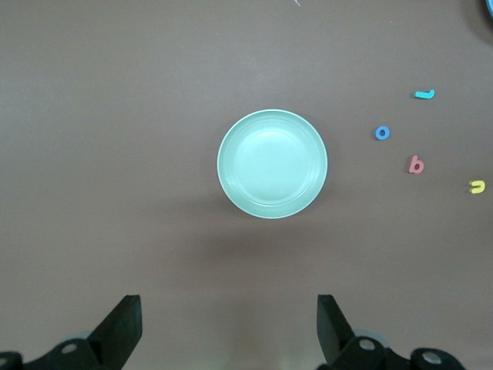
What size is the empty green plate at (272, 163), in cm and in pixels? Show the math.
Real size ≈ 19.9 cm
Opposite edges: (216, 164), (327, 164)
Size in the image = 327 - 216 = 111 px
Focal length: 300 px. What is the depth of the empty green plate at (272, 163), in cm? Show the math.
Depth = focal length × real size / size in the image = 300 × 19.9 / 111 = 53.8 cm
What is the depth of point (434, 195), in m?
0.570
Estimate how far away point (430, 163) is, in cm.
55.9
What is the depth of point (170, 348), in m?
0.641
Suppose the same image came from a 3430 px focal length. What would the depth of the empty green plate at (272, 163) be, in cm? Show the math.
Depth = focal length × real size / size in the image = 3430 × 19.9 / 111 = 614.9 cm
